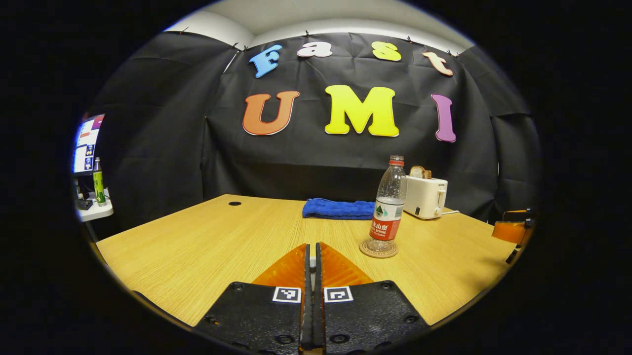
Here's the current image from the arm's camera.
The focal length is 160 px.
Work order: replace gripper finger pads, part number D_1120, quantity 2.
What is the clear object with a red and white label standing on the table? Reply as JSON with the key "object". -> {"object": "plastic bottle"}
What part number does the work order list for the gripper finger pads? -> The work order lists part number D_1120.
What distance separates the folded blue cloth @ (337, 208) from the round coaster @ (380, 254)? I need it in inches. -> Approximately 10.6 in.
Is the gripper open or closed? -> The gripper looks closed or very nearly closed.
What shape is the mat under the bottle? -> Round and flat
